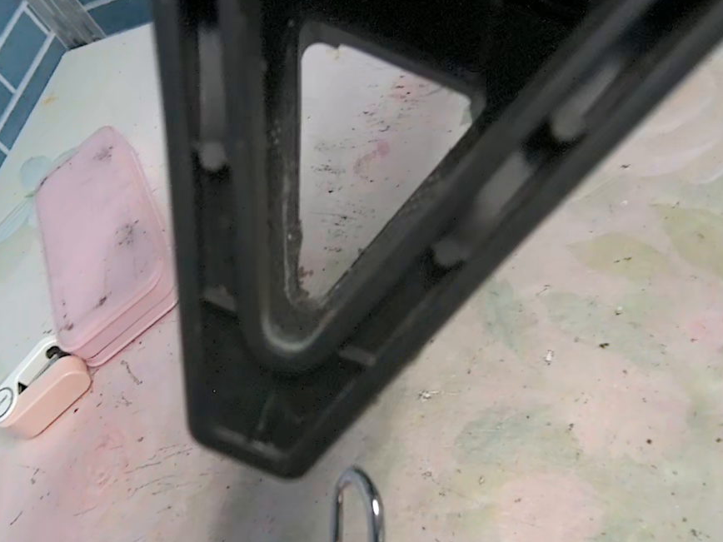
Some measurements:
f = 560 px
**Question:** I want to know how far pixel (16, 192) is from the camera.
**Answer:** 54.4 centimetres.

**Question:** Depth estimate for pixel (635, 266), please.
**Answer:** 26.9 centimetres.

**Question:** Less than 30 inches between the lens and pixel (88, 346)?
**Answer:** Yes.

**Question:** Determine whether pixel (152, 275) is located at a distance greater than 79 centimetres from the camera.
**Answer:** No.

